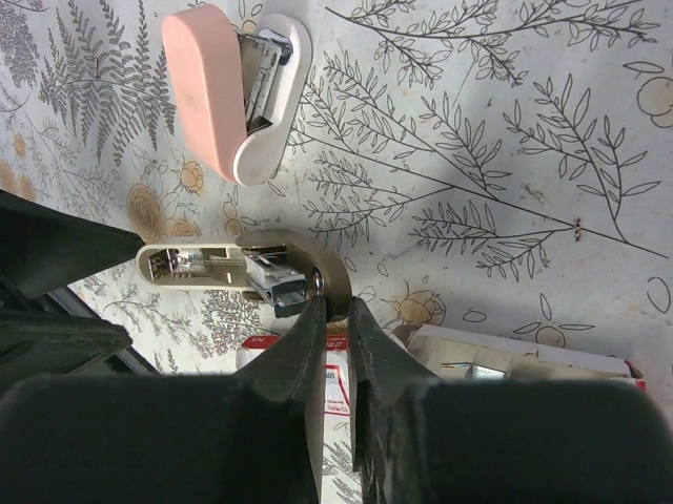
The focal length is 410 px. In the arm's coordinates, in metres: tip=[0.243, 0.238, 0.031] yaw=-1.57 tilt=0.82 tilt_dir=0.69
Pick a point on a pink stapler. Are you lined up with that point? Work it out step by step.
Pink stapler: pixel (237, 79)
Going straight down, the gripper lands at: (375, 287)
Offset right in the picture ≈ -0.035 m
Offset up in the picture ≈ 0.079 m
Picture right, in the arm's axes = (cos(yaw), sin(yaw)) = (cos(-1.57), sin(-1.57)) = (0.001, -1.000)
Picture up, in the arm's axes = (-sin(yaw), cos(yaw)) = (1.000, 0.001)
Move = offset right * picture right + offset up * picture up = -0.035 * (0.001, -1.000) + 0.079 * (1.000, 0.001) = (0.079, 0.035) m
New position = tip + move = (0.243, 0.238) + (0.079, 0.035) = (0.322, 0.273) m
Distance to move = sqrt(0.079^2 + 0.035^2) = 0.086 m
Lined up (within 0.02 m)? 0.086 >= 0.02, so no
